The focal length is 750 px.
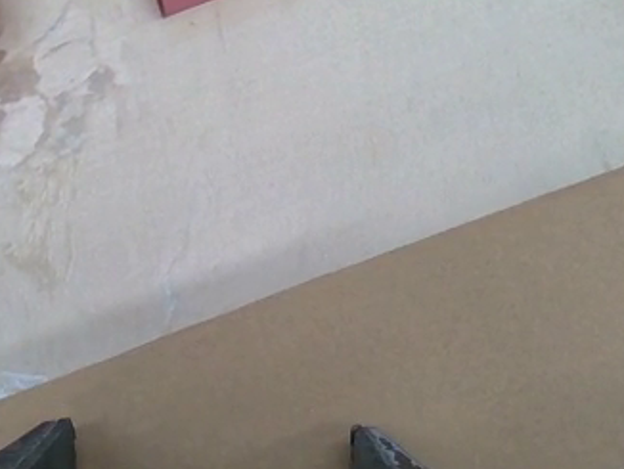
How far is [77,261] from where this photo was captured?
13.87 inches

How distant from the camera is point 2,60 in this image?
0.40 metres

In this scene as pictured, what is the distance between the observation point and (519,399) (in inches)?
5.88

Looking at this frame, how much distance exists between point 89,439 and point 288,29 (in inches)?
11.98

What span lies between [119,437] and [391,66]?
296 millimetres

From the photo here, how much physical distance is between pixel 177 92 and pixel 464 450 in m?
0.29

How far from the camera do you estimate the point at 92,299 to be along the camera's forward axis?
0.34m

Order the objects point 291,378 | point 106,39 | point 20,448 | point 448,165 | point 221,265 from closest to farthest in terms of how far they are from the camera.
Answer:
point 20,448 < point 291,378 < point 221,265 < point 448,165 < point 106,39

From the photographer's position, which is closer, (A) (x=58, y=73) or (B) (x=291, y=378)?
(B) (x=291, y=378)

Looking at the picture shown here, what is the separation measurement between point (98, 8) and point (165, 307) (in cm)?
17.6

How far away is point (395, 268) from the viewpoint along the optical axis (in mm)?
164

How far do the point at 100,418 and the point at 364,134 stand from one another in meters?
0.26

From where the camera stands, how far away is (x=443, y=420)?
5.85 inches

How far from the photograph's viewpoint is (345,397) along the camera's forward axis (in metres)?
0.15

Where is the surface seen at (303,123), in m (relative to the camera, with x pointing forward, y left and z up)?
(0.385, 0.005, 0.055)

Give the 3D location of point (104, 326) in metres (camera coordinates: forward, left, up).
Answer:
(0.340, 0.097, -0.043)

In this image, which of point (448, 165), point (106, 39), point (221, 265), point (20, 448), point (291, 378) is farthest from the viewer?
point (106, 39)

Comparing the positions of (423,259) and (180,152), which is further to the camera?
(180,152)

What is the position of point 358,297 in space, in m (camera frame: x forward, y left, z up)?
(0.161, -0.010, -0.014)

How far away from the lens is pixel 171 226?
0.36 meters

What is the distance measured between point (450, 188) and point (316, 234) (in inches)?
2.72

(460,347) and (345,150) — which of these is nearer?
(460,347)

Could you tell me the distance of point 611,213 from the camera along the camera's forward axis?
0.17m
